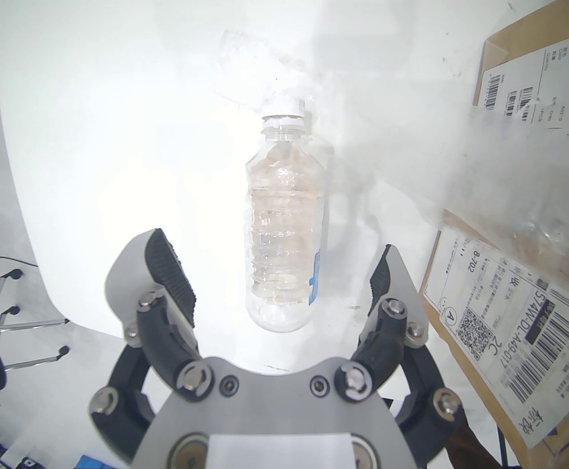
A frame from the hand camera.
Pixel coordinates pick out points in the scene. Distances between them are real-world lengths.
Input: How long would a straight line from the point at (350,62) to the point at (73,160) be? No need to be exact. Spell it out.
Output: twenty-nine centimetres
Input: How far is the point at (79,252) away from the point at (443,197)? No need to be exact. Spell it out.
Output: forty-one centimetres
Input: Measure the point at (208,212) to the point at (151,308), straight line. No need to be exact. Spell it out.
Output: fifteen centimetres
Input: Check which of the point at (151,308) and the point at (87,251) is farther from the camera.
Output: the point at (87,251)
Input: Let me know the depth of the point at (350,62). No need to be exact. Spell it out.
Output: sixteen centimetres
